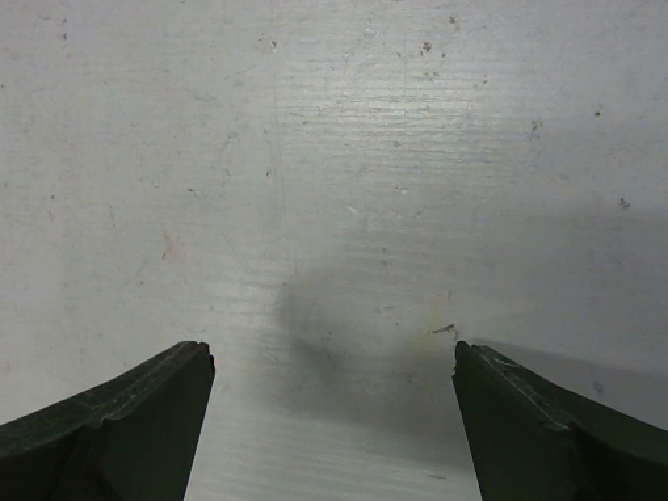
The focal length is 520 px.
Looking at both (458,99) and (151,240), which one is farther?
(151,240)

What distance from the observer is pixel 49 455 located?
0.067 m

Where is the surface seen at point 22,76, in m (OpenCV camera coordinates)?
(-0.119, -0.066, 0.197)

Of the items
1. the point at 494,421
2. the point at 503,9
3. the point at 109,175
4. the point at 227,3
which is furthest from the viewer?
the point at 109,175

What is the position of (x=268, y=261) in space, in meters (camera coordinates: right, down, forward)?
(-0.022, 0.004, 0.175)

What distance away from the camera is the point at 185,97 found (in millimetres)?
178

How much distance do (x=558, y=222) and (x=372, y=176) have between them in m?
0.056

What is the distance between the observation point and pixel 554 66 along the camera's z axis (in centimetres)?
14.3

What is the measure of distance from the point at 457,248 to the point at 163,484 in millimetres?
101

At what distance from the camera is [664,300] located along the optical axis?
141mm

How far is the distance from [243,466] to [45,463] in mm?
132

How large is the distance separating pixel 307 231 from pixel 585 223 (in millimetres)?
83

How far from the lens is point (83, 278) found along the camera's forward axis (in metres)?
0.199

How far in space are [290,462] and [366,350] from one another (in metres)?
0.051

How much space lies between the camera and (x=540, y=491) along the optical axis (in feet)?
0.288

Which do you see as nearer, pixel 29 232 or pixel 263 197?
pixel 263 197

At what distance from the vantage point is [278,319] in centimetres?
17.6

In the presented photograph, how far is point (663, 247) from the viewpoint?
140 mm

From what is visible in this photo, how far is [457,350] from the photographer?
0.501 feet

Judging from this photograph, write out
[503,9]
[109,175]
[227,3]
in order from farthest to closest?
1. [109,175]
2. [227,3]
3. [503,9]

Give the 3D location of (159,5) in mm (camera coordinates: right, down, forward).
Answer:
(-59, -83, 177)

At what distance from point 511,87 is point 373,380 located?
0.324 feet
